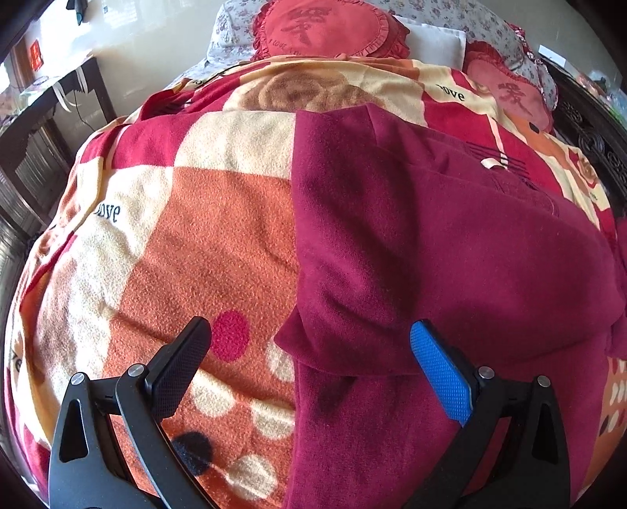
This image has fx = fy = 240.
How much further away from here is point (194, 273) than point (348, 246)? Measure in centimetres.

2.9 cm

